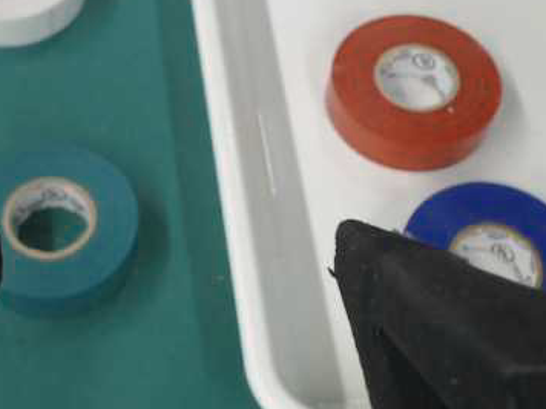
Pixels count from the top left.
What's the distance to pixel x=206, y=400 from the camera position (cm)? 36.5 centimeters
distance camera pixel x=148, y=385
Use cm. 36.5 centimeters
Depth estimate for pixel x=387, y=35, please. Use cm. 44.1 centimeters
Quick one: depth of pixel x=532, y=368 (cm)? 9.3 centimeters
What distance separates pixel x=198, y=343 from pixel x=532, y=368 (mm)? 291 millimeters
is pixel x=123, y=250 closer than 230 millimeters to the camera No
